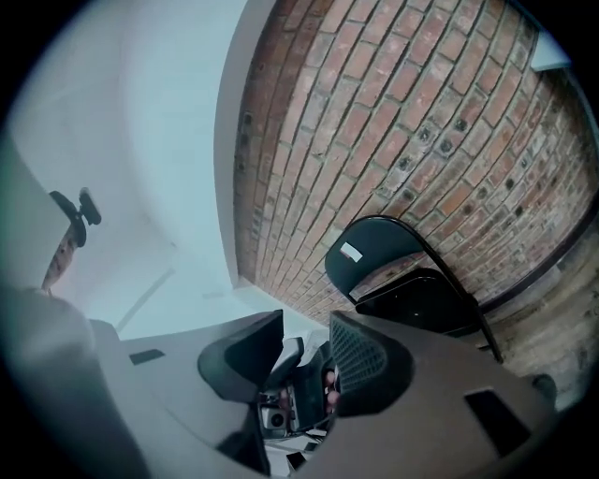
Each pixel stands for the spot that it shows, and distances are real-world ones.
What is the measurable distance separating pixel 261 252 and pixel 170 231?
1.134 meters

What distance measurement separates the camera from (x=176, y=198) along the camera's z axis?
64.9 centimetres

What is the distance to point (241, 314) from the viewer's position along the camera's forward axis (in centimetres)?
110.1

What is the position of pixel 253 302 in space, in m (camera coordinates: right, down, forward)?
(-0.445, 0.552, 1.180)

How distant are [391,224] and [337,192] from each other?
19.0 cm

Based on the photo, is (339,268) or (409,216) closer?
(409,216)

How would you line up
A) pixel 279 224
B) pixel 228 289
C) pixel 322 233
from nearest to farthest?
pixel 322 233, pixel 279 224, pixel 228 289

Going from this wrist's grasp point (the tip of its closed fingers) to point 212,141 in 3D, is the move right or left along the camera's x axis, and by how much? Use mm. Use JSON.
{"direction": "left", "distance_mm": 262}

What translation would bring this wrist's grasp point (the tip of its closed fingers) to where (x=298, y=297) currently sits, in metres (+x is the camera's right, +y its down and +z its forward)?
(-0.026, 0.373, 0.915)

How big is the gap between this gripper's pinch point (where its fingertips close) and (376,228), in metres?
0.363

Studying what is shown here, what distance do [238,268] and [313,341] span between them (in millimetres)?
863

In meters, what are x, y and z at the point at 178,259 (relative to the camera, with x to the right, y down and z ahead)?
(-1.333, 0.194, 1.224)

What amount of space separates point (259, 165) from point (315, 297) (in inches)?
32.14

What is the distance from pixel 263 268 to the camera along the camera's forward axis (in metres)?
0.962

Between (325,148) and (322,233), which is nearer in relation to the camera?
(325,148)

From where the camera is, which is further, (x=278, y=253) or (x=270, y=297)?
(x=270, y=297)

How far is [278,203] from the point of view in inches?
21.96

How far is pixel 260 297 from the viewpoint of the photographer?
4.016ft

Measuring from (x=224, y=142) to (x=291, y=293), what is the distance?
978 mm

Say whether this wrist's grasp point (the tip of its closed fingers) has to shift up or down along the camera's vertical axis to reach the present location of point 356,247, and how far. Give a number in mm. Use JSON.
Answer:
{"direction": "up", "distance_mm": 33}

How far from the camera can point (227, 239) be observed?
0.722 metres

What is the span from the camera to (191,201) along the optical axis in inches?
22.90

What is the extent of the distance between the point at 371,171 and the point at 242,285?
1.319 m

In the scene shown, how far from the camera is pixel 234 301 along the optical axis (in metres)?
1.150

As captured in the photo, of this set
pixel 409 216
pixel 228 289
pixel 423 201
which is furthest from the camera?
pixel 228 289

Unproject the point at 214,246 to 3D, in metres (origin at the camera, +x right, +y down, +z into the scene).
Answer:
(-0.517, 0.029, 0.756)

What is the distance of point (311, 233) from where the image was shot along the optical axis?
1.907ft
